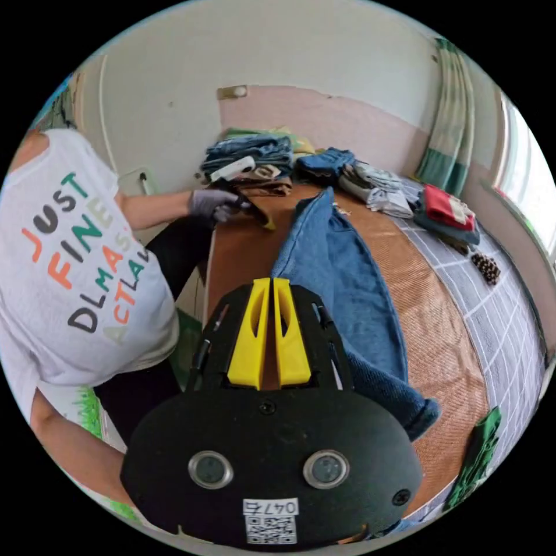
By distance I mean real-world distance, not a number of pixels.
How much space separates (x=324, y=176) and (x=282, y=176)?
22.8 centimetres

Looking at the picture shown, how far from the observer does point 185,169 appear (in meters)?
1.080

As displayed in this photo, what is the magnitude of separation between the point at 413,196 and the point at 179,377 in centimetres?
163.1

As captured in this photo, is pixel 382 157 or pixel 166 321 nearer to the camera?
pixel 166 321

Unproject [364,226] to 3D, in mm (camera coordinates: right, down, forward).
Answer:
(322, -193, 546)

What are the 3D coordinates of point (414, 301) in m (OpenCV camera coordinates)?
(0.375, 0.062, 0.354)

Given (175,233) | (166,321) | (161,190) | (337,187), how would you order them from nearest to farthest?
(166,321) → (175,233) → (337,187) → (161,190)

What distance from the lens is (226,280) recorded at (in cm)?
39.4

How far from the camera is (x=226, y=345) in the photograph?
0.071 meters

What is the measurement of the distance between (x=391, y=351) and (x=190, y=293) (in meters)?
1.117

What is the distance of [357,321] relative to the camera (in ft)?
1.029

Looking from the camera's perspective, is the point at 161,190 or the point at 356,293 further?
the point at 161,190

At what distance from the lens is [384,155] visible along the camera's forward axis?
1.160m

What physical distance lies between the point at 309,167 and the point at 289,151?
207 mm

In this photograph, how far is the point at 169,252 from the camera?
50.5 centimetres

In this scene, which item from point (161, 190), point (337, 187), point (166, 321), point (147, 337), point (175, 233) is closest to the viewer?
point (147, 337)

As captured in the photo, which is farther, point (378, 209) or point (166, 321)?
point (378, 209)

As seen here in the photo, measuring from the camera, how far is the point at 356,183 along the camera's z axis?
0.655 meters

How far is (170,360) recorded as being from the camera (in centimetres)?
41.3

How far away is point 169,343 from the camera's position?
1.336 feet

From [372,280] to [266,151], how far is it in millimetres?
593

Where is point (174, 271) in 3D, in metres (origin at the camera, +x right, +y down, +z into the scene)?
(-0.363, -0.027, 0.514)

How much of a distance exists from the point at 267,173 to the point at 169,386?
0.809 metres
